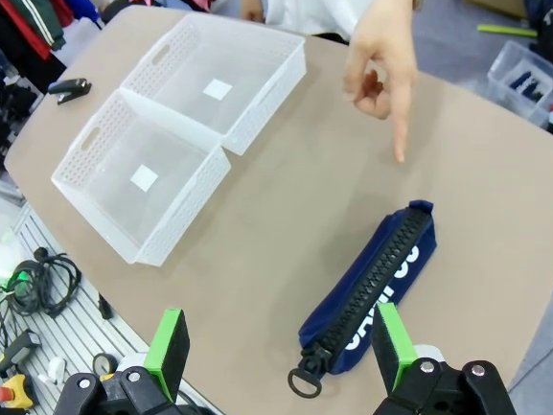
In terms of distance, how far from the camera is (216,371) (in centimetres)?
42.9

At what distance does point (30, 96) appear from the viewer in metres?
2.531

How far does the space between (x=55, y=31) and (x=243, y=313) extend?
1799 mm

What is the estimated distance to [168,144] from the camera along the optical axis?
1.946 feet

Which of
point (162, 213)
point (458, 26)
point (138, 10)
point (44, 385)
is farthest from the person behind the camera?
point (458, 26)

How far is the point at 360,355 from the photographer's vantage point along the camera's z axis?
1.249ft

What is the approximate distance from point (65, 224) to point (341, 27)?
0.677 metres

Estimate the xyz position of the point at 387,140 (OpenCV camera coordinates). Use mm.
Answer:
(163, -99, 489)

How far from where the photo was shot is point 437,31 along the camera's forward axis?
65.89 inches

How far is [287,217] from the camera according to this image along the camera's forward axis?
19.10 inches

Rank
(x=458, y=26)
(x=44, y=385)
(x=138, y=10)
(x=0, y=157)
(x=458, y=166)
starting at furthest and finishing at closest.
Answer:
(x=0, y=157)
(x=458, y=26)
(x=138, y=10)
(x=44, y=385)
(x=458, y=166)

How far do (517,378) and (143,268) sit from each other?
1315 millimetres

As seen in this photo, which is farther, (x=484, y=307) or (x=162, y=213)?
(x=162, y=213)

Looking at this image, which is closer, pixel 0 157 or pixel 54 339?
pixel 54 339

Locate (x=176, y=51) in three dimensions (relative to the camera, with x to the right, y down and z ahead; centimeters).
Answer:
(-20.2, -31.9, 64.4)

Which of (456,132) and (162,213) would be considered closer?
(456,132)

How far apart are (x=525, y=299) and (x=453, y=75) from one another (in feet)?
5.057

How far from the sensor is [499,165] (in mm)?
429

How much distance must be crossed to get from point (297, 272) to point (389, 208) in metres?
0.150

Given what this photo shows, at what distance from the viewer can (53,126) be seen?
0.741 meters

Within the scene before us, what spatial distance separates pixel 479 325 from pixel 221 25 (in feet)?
2.120

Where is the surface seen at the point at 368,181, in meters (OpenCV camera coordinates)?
(0.128, -0.036, 0.473)

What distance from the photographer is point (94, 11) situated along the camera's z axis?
62.67 inches
